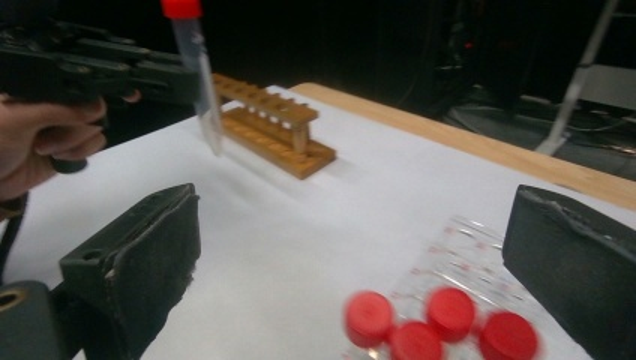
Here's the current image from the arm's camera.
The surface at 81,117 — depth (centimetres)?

21.9 centimetres.

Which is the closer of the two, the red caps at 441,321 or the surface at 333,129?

The red caps at 441,321.

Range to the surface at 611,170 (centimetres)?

137.3 centimetres.

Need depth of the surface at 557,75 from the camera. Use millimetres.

1804 millimetres.

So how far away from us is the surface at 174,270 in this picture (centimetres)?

7.8 centimetres.

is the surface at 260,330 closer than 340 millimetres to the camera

Yes.

